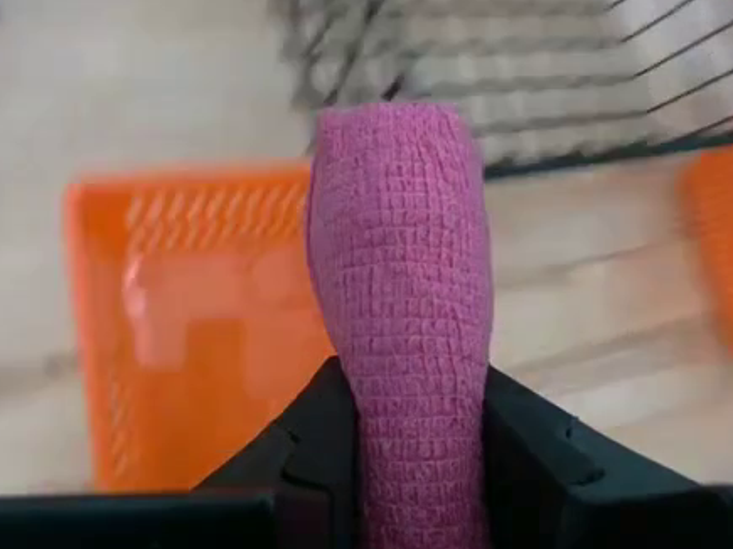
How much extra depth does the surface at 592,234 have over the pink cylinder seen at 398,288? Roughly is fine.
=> 241 millimeters
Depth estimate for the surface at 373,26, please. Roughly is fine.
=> 294 millimeters
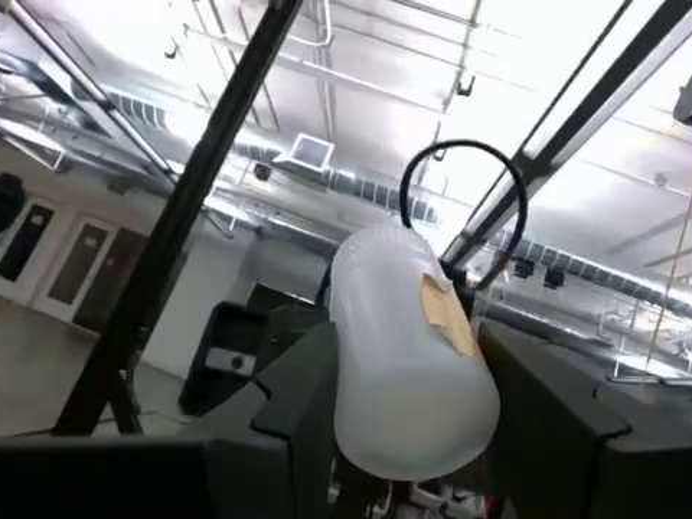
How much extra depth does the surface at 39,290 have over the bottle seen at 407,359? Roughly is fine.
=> 3915 millimeters
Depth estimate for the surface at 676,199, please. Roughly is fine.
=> 2694 millimeters
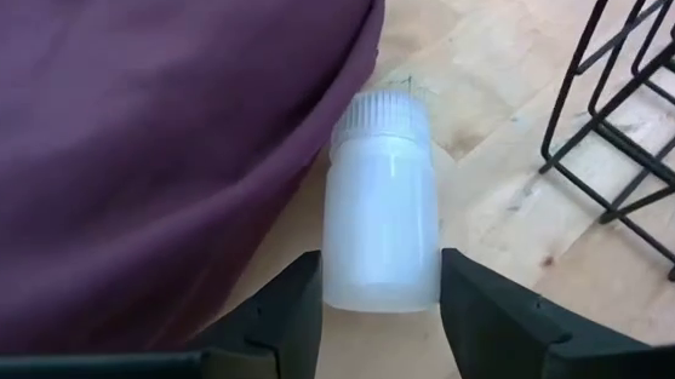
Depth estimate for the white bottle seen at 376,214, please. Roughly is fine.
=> 104 millimeters
